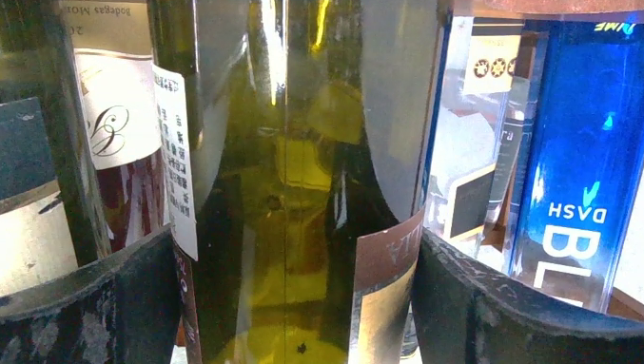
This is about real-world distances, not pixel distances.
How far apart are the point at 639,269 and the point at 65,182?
2.191 ft

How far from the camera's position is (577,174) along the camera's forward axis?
242 mm

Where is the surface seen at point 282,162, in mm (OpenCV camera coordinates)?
(-8, -4, 84)

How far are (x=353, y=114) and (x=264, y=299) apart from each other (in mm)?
48

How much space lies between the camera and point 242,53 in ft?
0.250

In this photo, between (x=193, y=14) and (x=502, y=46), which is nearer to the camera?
(x=193, y=14)

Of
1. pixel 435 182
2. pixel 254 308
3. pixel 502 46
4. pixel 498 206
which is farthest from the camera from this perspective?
pixel 498 206

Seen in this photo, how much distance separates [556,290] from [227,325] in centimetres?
23.9

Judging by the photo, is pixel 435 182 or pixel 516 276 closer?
pixel 435 182

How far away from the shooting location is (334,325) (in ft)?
0.335

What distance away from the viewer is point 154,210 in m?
0.225

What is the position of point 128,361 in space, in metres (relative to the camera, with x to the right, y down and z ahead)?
(-0.046, 0.042, 0.096)

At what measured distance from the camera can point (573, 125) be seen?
237 mm

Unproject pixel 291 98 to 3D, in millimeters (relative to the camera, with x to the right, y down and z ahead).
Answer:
(-6, -16, 80)

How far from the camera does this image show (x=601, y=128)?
0.232 metres

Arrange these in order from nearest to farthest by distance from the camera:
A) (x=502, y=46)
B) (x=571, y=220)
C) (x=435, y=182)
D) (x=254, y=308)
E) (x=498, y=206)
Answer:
(x=254, y=308)
(x=502, y=46)
(x=435, y=182)
(x=571, y=220)
(x=498, y=206)

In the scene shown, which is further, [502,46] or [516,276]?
[516,276]

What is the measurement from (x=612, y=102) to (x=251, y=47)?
231 mm

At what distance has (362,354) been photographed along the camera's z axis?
4.29 inches

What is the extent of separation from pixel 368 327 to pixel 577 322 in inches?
2.10

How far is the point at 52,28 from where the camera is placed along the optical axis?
9.1cm

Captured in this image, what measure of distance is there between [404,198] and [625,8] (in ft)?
0.412

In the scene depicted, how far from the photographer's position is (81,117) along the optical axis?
106 mm
